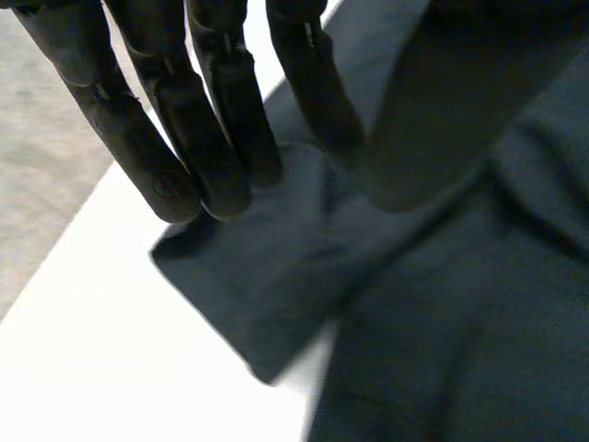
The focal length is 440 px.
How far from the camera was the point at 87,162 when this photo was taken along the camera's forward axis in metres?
0.646

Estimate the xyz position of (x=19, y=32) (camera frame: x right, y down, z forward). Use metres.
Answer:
(-0.364, -0.249, 0.570)

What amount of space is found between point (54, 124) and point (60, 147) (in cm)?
3.3

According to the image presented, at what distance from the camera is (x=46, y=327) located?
0.510 meters

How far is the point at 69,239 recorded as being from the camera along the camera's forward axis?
23.93 inches

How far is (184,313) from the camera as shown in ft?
1.403

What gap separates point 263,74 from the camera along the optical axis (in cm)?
59.4

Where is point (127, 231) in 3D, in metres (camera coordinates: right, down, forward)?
(-0.214, 0.014, 0.556)

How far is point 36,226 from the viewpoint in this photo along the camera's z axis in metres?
0.601

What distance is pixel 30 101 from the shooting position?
23.04 inches

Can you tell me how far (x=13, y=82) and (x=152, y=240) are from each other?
0.958 ft

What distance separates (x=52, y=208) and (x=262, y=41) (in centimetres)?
38.6

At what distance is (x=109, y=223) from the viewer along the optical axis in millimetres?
584

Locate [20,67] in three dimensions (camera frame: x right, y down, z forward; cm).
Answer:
(-36.5, -20.4, 57.4)

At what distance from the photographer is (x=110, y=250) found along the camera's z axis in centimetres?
54.6
